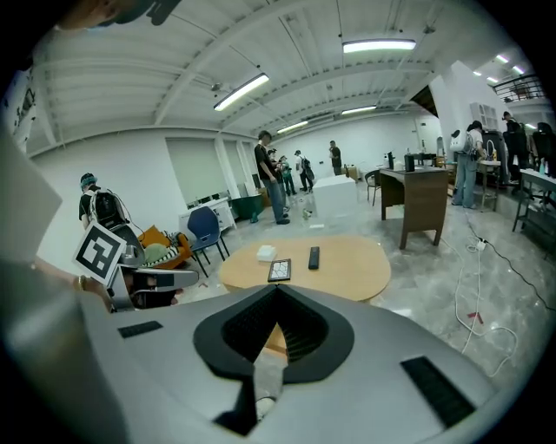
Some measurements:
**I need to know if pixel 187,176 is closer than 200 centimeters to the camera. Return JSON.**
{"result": false}

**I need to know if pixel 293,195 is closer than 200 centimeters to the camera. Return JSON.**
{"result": false}

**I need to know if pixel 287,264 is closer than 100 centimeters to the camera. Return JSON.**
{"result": true}

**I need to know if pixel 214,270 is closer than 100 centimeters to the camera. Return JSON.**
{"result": false}

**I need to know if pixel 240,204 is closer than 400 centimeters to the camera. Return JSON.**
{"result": true}

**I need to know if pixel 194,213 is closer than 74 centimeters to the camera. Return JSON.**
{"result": false}

